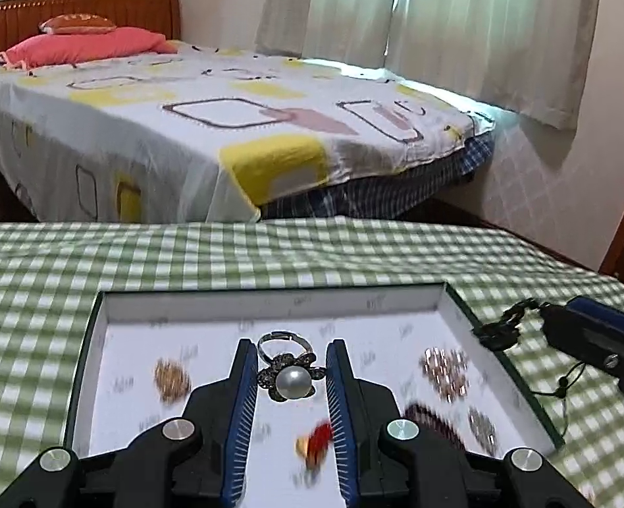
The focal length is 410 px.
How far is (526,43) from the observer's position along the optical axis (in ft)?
4.332

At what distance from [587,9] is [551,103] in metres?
0.448

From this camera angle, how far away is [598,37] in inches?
45.67

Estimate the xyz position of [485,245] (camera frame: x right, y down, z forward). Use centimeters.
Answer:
(28.0, -1.4, 61.3)

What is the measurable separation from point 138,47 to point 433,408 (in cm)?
214.6

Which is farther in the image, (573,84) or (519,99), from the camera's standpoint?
(519,99)

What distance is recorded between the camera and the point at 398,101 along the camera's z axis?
131.2 centimetres

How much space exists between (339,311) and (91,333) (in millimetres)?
220

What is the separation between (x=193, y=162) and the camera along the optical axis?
542 mm

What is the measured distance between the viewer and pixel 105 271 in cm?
38.0

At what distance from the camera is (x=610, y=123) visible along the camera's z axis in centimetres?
126.7

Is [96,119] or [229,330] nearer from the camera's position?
[229,330]

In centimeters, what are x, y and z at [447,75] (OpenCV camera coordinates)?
(58.2, -75.5, 154.2)

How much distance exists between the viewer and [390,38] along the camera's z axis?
1.694m

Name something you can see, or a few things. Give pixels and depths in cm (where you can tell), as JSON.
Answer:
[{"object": "pearl flower ring", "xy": [289, 378]}, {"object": "pendant cord", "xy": [500, 332]}, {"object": "rose-gold brooch", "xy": [444, 371], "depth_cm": 33.2}, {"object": "white shallow tray", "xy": [135, 319], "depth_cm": 32.5}, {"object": "red earring", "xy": [316, 441], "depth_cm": 24.7}, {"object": "dark bead bracelet", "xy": [434, 421]}]

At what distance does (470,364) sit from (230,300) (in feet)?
0.742

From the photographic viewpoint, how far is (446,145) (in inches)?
48.20

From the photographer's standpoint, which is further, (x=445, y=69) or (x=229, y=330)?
(x=445, y=69)
